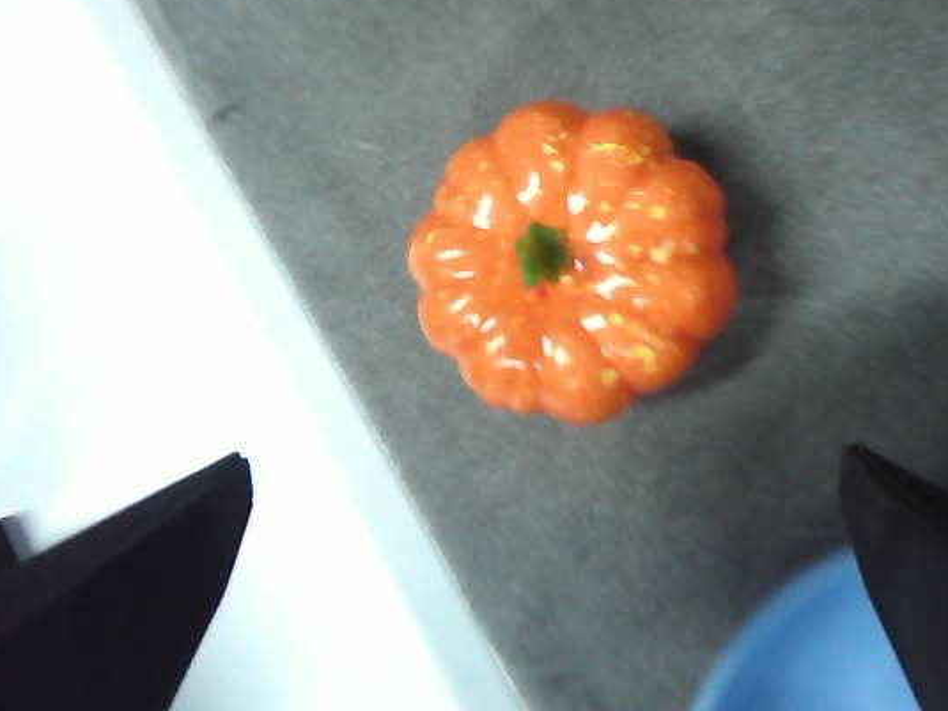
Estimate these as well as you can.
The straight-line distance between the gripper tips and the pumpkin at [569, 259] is 7.5 cm.
